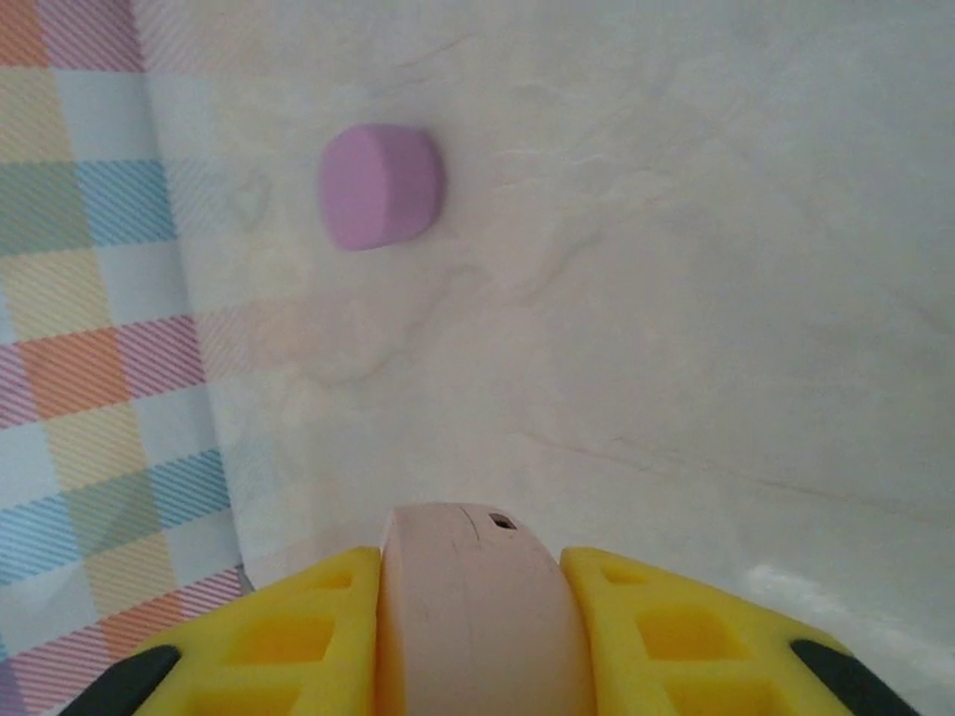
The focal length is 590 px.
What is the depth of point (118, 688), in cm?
5.6
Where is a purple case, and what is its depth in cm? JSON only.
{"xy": [381, 185], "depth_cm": 19.1}
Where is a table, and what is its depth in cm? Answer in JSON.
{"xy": [716, 299], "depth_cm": 13.0}
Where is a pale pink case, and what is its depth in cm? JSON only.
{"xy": [478, 589], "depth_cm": 7.3}
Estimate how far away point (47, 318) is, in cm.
61.2
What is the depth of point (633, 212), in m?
0.143
